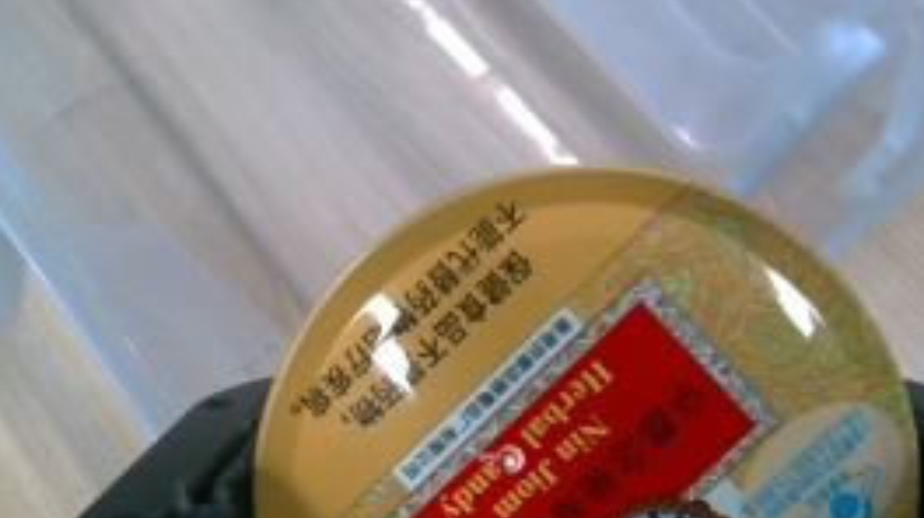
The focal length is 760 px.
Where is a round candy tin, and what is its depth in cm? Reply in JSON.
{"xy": [586, 470], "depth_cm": 7.2}
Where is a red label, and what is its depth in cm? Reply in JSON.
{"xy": [635, 421], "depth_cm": 7.2}
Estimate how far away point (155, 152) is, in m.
0.271
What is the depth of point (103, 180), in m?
0.269
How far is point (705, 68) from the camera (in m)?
0.274
